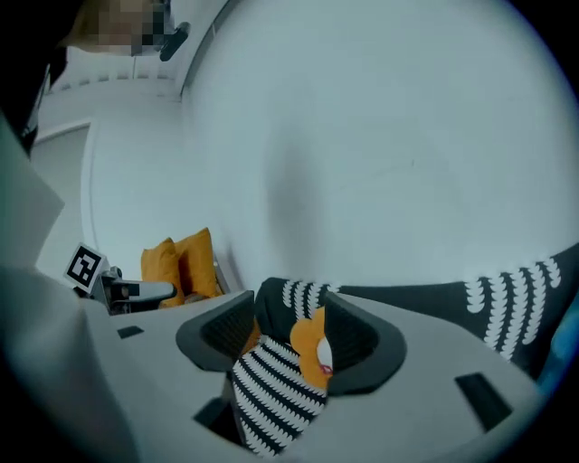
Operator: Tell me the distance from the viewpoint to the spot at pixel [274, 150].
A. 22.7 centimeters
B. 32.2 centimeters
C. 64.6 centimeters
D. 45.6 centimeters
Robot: D
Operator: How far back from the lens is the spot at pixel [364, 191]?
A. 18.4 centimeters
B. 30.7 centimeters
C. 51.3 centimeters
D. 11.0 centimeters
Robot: B
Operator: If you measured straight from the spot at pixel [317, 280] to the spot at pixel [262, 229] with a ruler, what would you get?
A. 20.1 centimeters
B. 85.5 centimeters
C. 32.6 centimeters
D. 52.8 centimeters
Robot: C
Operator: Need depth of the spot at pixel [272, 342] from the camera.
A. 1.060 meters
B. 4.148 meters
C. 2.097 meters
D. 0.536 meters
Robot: D
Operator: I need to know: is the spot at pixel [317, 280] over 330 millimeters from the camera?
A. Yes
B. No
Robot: A
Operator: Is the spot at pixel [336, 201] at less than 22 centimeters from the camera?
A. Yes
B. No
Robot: B
